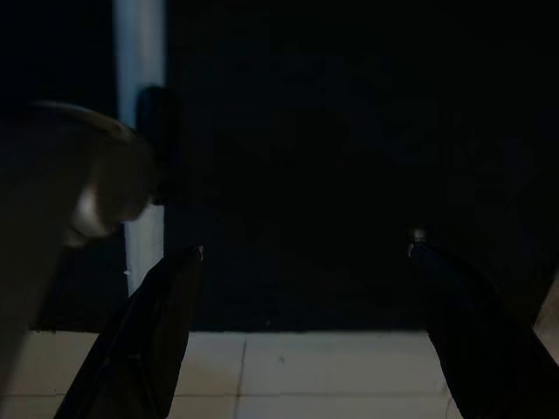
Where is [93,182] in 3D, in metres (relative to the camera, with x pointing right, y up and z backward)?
(-0.118, 0.013, -0.226)

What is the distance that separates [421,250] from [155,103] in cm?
51.7

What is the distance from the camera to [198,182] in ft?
1.93

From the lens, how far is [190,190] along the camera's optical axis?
592 mm

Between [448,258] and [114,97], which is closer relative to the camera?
[448,258]

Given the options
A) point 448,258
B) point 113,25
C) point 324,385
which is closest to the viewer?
point 448,258

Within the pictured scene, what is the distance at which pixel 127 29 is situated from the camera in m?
0.50

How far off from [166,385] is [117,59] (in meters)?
0.54

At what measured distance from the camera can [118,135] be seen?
269 millimetres

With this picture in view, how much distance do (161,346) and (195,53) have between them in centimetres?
52.3

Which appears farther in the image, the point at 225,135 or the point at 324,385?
the point at 324,385

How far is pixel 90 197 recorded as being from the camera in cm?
22.0

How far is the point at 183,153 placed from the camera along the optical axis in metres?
0.57

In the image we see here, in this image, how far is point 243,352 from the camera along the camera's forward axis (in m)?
0.77

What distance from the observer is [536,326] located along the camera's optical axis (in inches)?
33.28

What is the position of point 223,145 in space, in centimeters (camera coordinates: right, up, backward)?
(-9.1, 9.4, -57.4)

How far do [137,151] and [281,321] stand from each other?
21.68 inches

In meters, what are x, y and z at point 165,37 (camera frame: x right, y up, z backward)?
(-0.164, 0.239, -0.510)

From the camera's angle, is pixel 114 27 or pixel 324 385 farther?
pixel 324 385

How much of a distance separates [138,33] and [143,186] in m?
0.32

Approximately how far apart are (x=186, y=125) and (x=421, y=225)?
47.0 cm

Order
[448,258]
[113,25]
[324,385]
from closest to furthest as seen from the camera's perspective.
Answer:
[448,258]
[113,25]
[324,385]

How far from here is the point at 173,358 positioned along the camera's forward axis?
79mm
